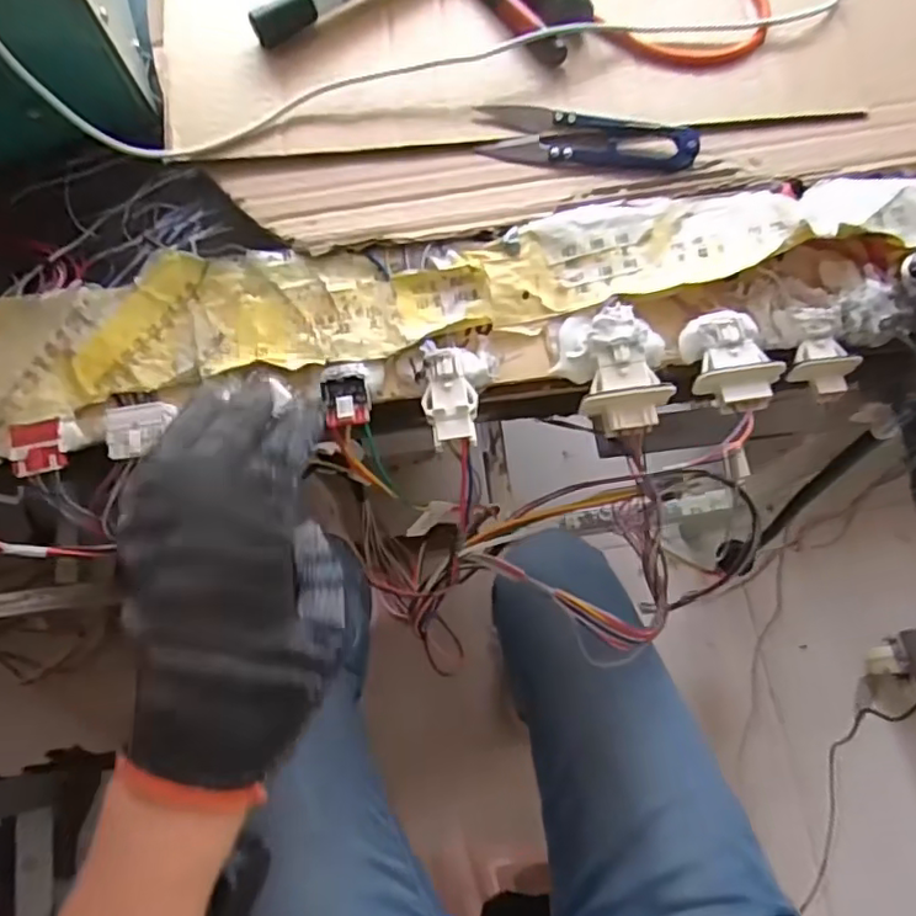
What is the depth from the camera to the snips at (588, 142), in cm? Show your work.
Edge pixels: (482, 119), (701, 142)
True size parallel to the image plane ≈ 12.0 cm
Apparent size = √((701 - 482)² + (142 - 119)²) = 220 px
Focal length ≈ 700 px
Distance from the camera = focal length · true size / apparent size = 700 · 12.0 / 220 = 38.2 cm
